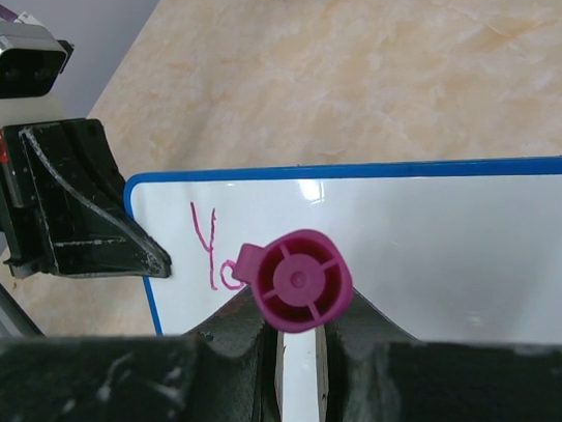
**Question:** check: width of the magenta marker at (297,277) < 2 inches? Write 1 for yes and 0 for no.
**Answer:** 1

**Question:** What is the distance between the camera and the whiteboard at (485,251)?
**Answer:** 6.5 inches

